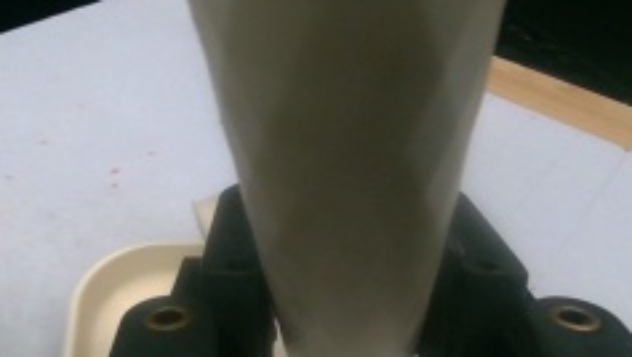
Q1. In the actual world, the point at [460, 299] is how far from the point at [590, 9]?
A1. roughly 1.854 metres

Q2. Estimate how far from the lens the point at [166, 206] is.
A2. Estimated at 0.289 metres.

Q3. Is the point at [60, 19] nearer to the camera than the point at [590, 9], or the other way round?
A3. The point at [60, 19] is closer to the camera.

Q4. What is the true 3D distance from the point at [145, 177] to the point at [33, 217]?
A4. Looks like 0.059 metres.

